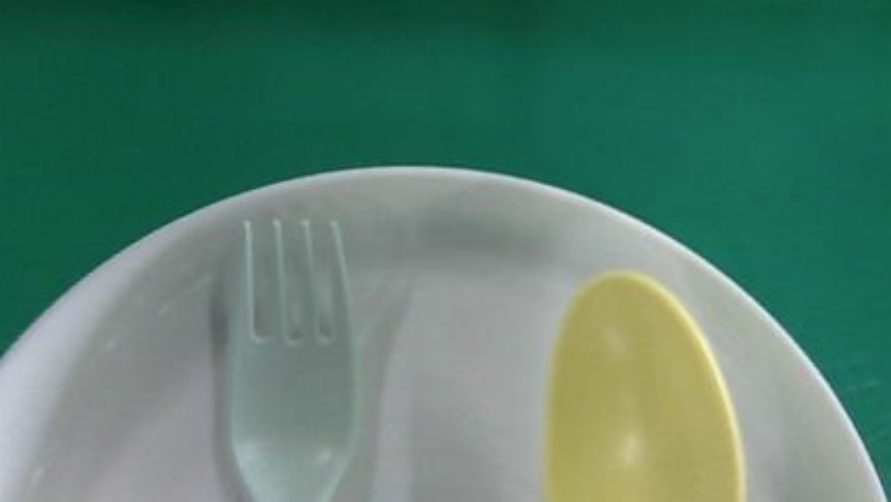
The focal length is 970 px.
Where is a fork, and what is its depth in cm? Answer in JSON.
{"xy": [290, 394], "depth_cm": 18.3}
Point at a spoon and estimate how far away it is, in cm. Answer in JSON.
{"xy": [646, 471], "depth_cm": 15.3}
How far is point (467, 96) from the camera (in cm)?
19.1
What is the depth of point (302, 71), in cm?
18.9
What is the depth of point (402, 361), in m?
0.185
